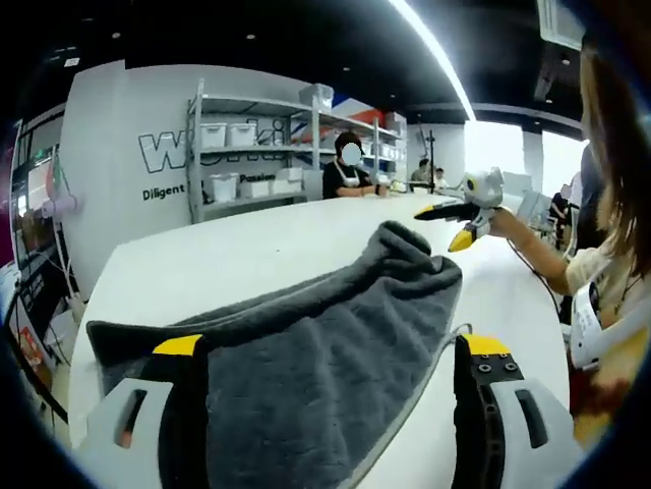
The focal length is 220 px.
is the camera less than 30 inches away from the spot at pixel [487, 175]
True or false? true
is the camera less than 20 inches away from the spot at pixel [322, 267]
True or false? true
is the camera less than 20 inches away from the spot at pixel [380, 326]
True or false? true
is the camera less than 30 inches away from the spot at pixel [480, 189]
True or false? true
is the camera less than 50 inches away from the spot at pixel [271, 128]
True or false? false
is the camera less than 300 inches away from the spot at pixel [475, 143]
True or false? true
